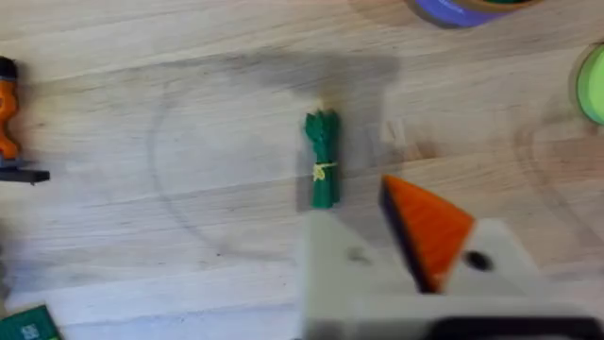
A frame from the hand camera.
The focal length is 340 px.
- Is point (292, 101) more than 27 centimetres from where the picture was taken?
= Yes.
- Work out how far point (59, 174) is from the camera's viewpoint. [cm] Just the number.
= 37.5
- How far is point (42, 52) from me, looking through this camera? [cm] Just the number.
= 35.3
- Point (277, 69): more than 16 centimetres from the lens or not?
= Yes.
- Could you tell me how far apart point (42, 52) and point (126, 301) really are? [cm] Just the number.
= 28.5
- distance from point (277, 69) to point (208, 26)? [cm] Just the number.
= 8.1
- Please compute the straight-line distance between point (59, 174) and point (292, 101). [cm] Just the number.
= 26.6
